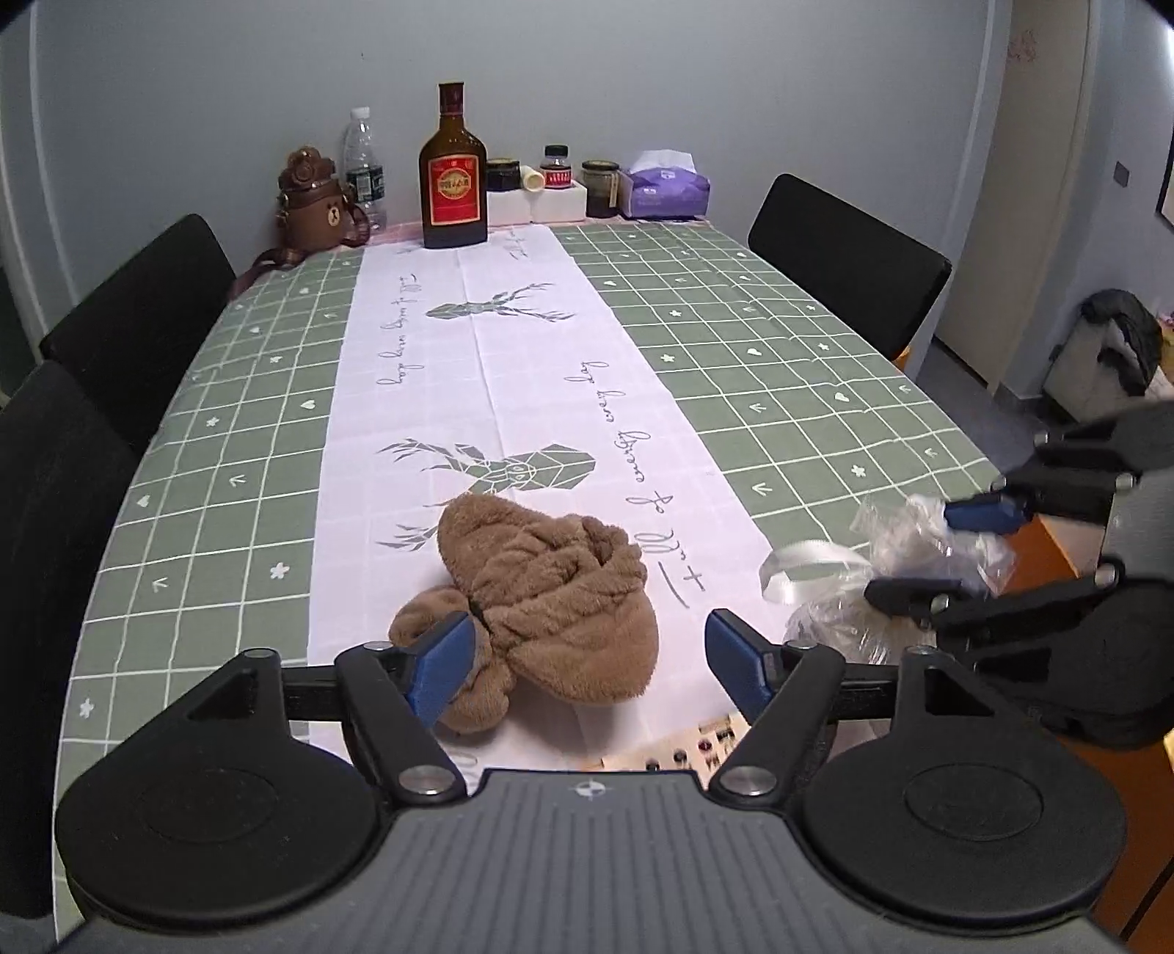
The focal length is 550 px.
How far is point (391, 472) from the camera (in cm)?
38.2
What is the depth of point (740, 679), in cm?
11.1
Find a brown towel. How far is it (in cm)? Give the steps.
Location: (544, 610)
Opposite edges: (390, 629), (647, 576)
Size in pixels = sqrt((647 - 390)^2 + (629 - 576)^2) = 262 px
Actual size ≈ 12.6 cm
Distance from the camera = focal length * actual size / size in pixels = 550 * 12.6 / 262 = 26.5 cm
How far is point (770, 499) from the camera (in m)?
0.384
